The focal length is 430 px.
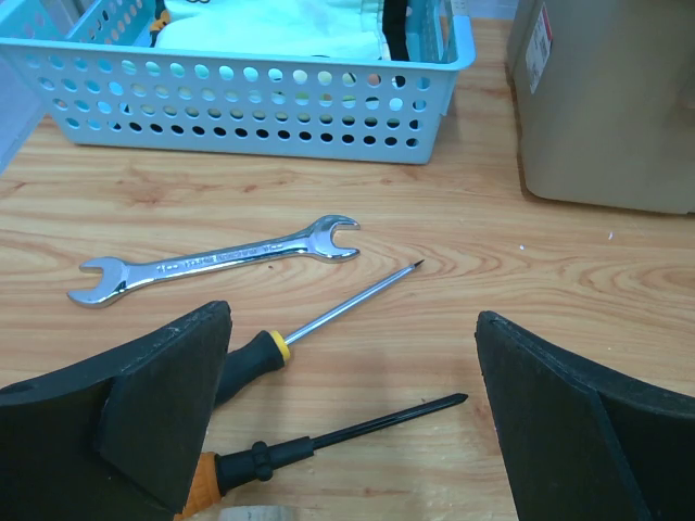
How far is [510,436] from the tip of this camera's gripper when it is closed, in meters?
0.06

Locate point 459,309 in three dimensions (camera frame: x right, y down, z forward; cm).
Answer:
(6.1, 2.6, 24.3)

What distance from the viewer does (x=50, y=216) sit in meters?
0.27

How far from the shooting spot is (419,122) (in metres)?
0.28

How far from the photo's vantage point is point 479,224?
0.924ft

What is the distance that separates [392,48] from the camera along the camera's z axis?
0.38 m

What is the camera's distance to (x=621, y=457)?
0.224 feet

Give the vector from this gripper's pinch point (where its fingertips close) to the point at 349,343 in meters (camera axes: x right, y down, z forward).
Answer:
(-0.002, 0.024, 0.080)

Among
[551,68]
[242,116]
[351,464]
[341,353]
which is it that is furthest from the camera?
[242,116]

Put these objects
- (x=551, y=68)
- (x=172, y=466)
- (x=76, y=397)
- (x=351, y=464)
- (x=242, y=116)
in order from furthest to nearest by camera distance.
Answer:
(x=242, y=116), (x=551, y=68), (x=351, y=464), (x=172, y=466), (x=76, y=397)

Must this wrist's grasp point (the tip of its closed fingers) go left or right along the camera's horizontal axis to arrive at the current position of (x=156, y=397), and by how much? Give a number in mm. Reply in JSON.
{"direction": "left", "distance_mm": 45}

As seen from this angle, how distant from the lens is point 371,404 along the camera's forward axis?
0.21m

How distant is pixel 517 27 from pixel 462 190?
188 mm

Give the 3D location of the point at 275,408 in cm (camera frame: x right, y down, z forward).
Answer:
(-3.8, 7.0, 20.7)

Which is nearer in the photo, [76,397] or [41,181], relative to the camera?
[76,397]

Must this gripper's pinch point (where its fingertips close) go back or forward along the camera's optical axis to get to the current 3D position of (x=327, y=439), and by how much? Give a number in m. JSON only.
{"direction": "forward", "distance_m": 0.048}

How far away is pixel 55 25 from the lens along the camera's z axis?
1.018 feet

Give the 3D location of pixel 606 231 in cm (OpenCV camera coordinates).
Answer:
(16.8, -2.2, 28.1)

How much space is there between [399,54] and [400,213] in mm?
177

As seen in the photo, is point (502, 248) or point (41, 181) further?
point (41, 181)

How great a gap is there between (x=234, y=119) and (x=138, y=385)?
0.24 metres

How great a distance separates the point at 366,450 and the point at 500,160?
0.23 metres

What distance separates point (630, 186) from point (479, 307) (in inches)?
5.20

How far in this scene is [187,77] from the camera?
269 millimetres

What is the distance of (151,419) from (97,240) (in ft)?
0.69

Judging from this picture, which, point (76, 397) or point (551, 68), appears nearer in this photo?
point (76, 397)

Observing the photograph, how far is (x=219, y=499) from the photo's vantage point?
0.18 metres
